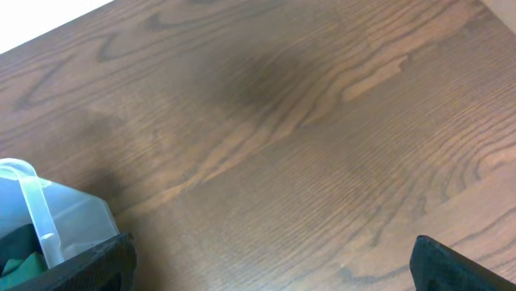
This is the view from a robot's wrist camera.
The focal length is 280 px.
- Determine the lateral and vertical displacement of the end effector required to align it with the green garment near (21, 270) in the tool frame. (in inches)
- Move 7.6 in to the left and 3.9 in down.
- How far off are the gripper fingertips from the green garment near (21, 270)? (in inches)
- Something like 9.2 in.
